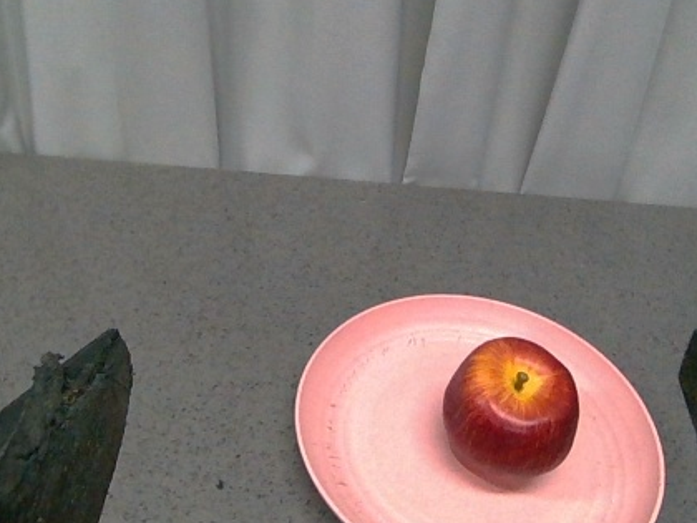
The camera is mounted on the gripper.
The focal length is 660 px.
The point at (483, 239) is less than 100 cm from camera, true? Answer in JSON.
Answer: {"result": true}
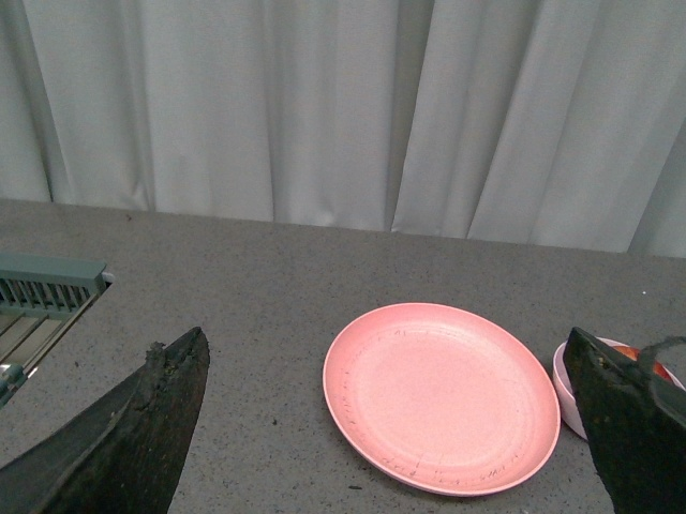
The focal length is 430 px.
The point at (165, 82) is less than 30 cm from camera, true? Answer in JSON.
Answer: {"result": false}
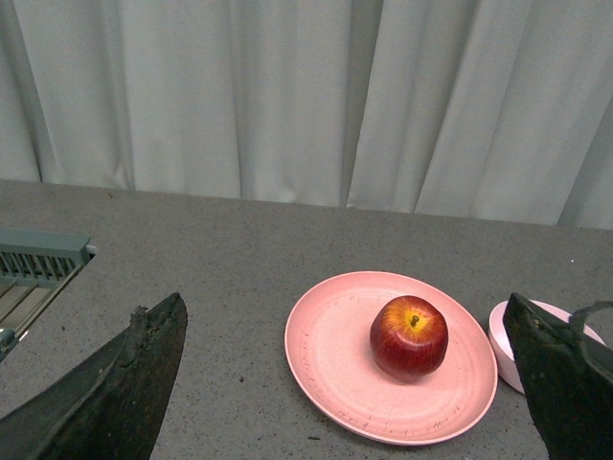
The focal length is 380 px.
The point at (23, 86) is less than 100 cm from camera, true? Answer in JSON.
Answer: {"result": true}
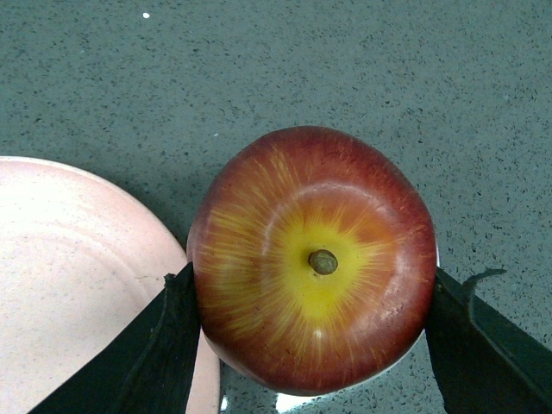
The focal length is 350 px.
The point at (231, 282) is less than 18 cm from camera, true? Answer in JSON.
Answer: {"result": true}
